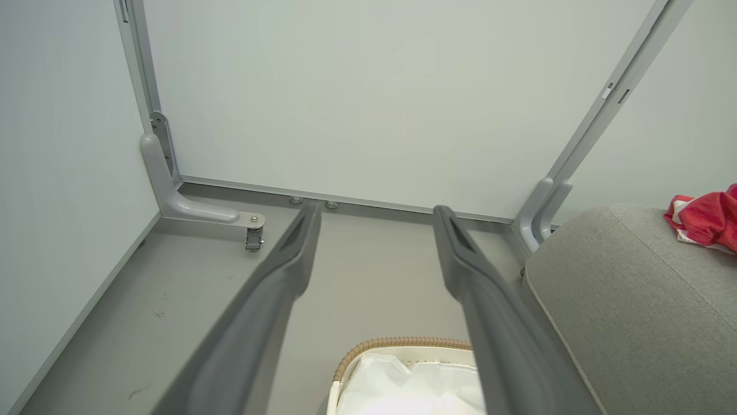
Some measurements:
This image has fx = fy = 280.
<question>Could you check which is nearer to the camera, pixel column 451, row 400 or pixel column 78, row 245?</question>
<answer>pixel column 78, row 245</answer>
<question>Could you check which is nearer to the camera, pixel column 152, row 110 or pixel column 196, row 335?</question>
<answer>pixel column 196, row 335</answer>
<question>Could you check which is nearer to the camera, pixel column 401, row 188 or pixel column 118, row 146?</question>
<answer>pixel column 118, row 146</answer>
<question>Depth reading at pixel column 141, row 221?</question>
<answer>511 millimetres</answer>
